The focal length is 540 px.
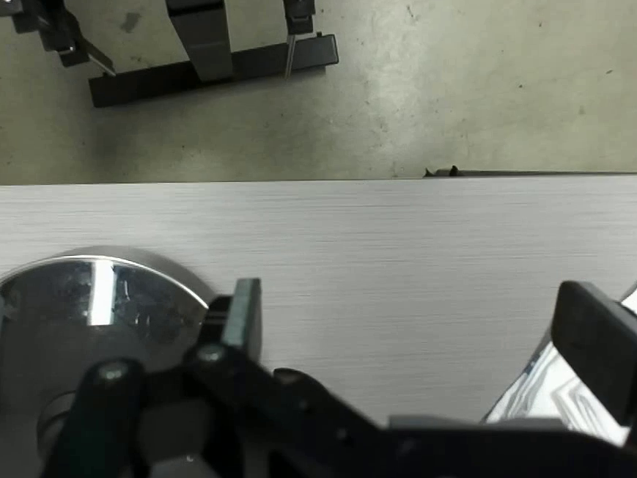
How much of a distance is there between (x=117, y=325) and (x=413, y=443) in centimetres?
36.6

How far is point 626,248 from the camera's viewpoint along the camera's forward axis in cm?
56.7

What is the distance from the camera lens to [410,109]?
55.90 inches

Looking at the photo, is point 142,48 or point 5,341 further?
point 142,48

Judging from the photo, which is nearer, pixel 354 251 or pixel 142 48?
pixel 354 251

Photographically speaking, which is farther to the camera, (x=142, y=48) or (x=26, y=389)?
(x=142, y=48)

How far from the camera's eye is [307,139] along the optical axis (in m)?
1.403

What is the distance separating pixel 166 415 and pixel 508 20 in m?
1.542

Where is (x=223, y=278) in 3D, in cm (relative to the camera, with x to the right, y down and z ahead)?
(-9.3, 3.8, 52.1)

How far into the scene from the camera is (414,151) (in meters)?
1.431

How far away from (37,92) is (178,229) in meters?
1.061

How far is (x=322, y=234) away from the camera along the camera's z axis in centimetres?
52.7

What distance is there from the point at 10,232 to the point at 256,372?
0.473 meters

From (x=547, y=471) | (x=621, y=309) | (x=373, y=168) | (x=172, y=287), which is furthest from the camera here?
(x=373, y=168)

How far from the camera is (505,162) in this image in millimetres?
1456

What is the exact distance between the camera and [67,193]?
496 mm

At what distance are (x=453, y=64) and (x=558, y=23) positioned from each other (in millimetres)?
302

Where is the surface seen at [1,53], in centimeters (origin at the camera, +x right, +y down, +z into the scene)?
(-78.7, -46.0, 131.5)

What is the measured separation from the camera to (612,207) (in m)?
0.559

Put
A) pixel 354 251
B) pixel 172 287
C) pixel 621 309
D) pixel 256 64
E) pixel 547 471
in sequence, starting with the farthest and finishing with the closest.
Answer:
pixel 256 64 > pixel 354 251 > pixel 172 287 > pixel 621 309 > pixel 547 471

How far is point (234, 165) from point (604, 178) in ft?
3.245

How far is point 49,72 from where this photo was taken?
4.361 feet

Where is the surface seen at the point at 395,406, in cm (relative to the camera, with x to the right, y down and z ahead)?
(7.9, 17.2, 55.5)
